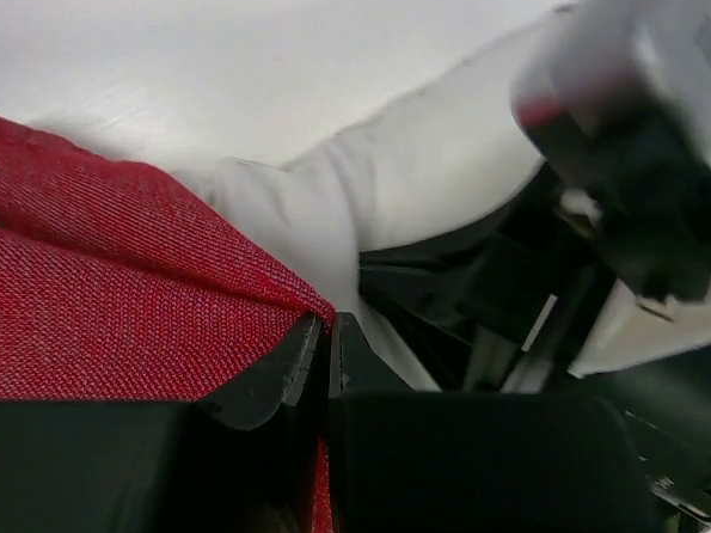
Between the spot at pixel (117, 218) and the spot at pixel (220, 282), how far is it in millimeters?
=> 46 mm.
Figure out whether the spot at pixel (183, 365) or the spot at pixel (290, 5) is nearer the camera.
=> The spot at pixel (183, 365).
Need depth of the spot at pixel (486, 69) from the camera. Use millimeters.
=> 320 mm.
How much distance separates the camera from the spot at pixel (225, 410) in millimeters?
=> 70 mm.
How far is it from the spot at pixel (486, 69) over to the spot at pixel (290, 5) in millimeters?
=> 138 mm.
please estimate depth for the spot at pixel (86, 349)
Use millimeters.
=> 151 mm.
